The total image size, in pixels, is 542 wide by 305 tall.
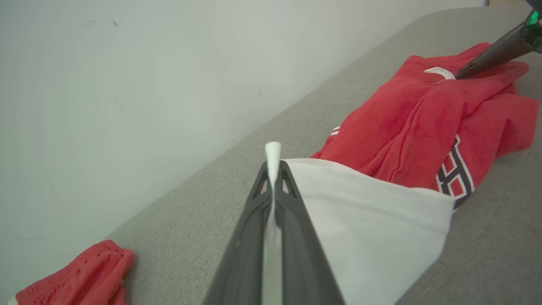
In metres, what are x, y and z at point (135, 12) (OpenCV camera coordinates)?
(-0.240, -0.243, 0.363)

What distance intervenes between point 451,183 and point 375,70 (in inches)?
12.38

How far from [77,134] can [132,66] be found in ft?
0.541

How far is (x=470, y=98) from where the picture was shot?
0.593 ft

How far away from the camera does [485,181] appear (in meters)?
0.159

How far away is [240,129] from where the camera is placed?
526mm

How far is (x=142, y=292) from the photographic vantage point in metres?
0.207

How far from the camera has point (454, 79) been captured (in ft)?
0.710

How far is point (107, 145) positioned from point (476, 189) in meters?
0.550

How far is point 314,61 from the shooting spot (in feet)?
1.844

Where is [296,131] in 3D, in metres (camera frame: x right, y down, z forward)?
(0.045, -0.024, 0.331)

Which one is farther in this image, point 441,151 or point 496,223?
point 441,151

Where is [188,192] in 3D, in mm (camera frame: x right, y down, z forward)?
(-124, 71, 321)

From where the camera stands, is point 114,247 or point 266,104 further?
point 266,104

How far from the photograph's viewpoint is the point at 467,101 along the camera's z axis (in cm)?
17.8

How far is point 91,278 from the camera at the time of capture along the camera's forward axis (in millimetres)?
196

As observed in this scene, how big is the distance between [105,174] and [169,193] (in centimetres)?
17.9

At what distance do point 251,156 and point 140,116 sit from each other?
0.264 m

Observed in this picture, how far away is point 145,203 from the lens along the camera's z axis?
1.557 ft

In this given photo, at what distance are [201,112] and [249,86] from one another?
13.0 cm

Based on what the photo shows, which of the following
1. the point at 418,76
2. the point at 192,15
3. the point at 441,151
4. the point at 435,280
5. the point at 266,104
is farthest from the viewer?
the point at 266,104

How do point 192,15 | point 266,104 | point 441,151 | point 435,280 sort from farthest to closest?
point 266,104
point 192,15
point 441,151
point 435,280

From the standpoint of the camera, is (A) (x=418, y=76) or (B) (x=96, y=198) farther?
(B) (x=96, y=198)
